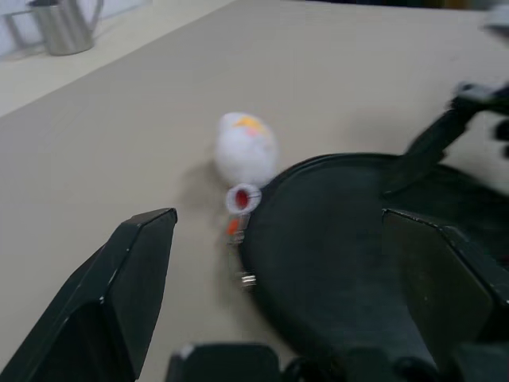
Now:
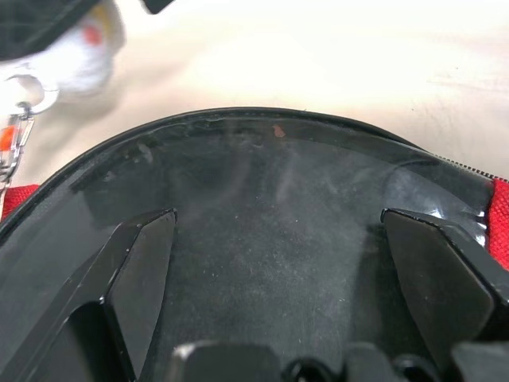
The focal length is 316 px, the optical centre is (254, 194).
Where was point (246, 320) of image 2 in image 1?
[385, 263]
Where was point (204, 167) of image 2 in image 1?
[353, 187]
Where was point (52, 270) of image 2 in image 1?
[283, 229]
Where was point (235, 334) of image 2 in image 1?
[380, 269]
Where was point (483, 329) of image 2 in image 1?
on the gripper
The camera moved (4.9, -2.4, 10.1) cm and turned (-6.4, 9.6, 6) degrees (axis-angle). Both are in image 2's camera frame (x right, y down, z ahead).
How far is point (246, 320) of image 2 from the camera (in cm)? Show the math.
In image 1: (385, 263)
Lens distortion: small
Without the rotation = (385, 263) rotated by (6.4, -9.6, -6) degrees = (329, 214)
Shift in y = 214 − 320 = -106 px
Pixels from centre = 214 − 194 = 20 px
Depth = (focal length × move down − pixels from centre × move ahead) / shift = (316 × (-2.4) − 20 × 10.1) / (-106) = (-758.4 − 202) / (-106) = -960.4 / (-106) = 9.1 cm
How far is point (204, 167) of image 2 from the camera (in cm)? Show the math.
In image 1: (353, 187)
Lens distortion: small
Without the rotation = (353, 187) rotated by (6.4, -9.6, -6) degrees = (295, 145)
Shift in x = 295 − 204 = 91 px
Pixels from centre = 295 − 254 = 41 px
Depth = (focal length × move right − pixels from centre × move ahead) / shift = (316 × 4.9 − 41 × 10.1) / 91 = (1548.4 − 414.1) / 91 = 1134.3 / 91 = 12.5 cm
